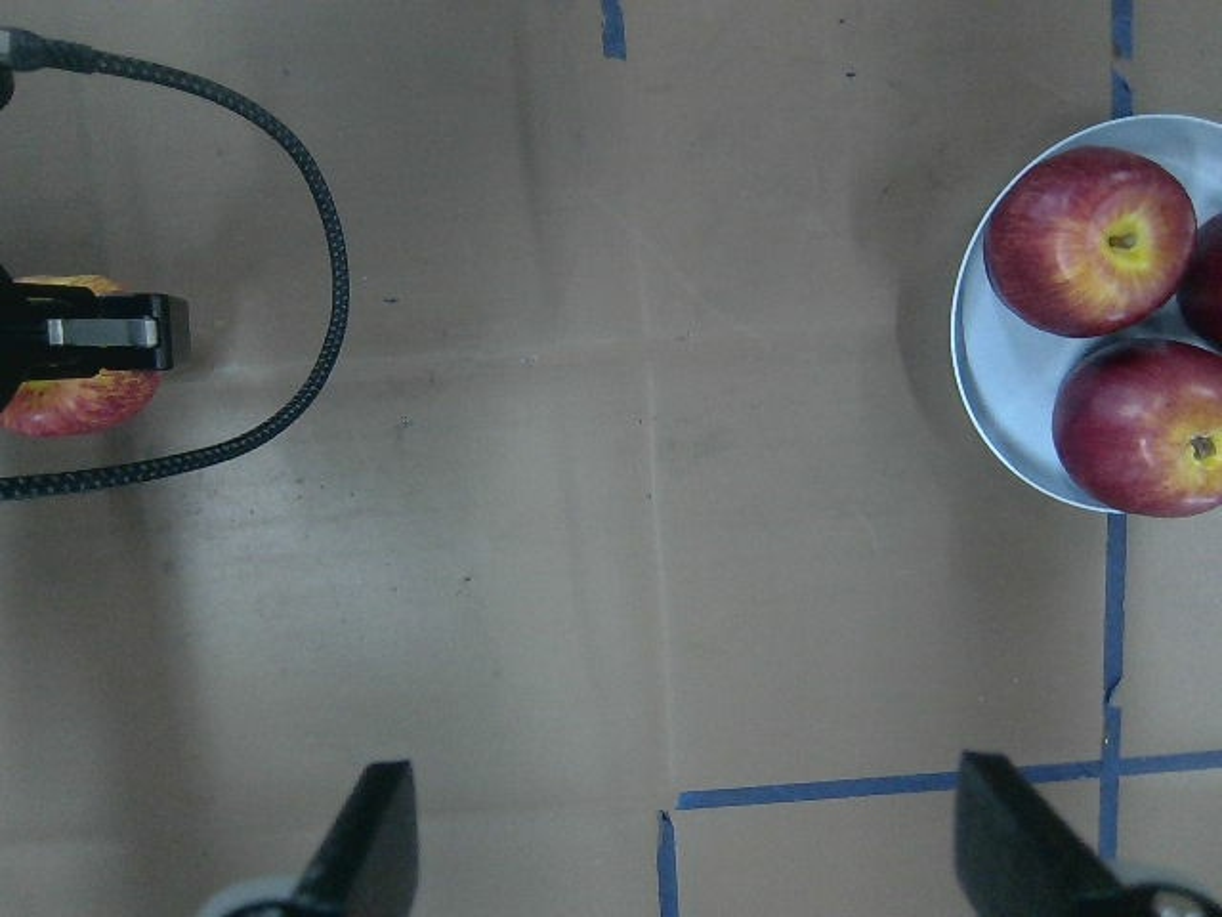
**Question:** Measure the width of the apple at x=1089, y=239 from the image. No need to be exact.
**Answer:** Width-wise, the apple at x=1089, y=239 comes in at 77 millimetres.

